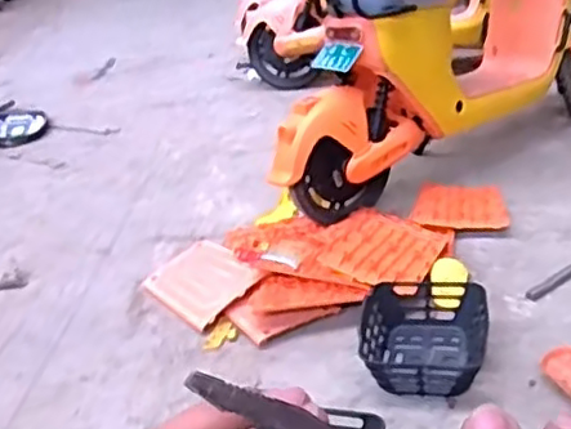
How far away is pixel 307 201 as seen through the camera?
259.8 centimetres

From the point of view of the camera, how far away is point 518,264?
7.648 feet

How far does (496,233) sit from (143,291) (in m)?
1.172

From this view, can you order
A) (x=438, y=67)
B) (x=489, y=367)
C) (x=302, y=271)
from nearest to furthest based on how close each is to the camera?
(x=489, y=367)
(x=302, y=271)
(x=438, y=67)

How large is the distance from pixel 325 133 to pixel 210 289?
2.067 ft

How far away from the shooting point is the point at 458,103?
9.121 feet

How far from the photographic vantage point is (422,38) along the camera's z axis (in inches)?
102.38

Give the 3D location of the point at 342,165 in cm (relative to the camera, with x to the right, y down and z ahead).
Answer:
(18.9, -16.3, 253.9)

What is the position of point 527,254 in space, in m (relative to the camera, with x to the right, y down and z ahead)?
(0.762, 0.126, 2.387)

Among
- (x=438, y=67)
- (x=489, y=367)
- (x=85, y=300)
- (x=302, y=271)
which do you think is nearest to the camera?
(x=489, y=367)

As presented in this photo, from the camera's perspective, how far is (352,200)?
8.968 ft

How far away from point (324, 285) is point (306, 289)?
0.056m

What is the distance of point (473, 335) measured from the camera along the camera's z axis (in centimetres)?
187.8

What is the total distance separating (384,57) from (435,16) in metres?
0.259

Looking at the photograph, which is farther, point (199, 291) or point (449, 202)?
point (449, 202)

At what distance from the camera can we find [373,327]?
1.951 metres

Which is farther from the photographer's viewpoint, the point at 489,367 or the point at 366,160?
the point at 366,160

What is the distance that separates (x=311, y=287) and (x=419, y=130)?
0.822m

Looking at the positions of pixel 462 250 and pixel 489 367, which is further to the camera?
pixel 462 250

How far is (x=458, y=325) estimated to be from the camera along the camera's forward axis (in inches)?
78.48

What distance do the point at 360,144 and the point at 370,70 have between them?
244 millimetres

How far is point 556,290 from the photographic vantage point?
2196 mm

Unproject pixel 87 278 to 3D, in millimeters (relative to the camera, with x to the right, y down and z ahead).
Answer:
(-677, 220, 2601)
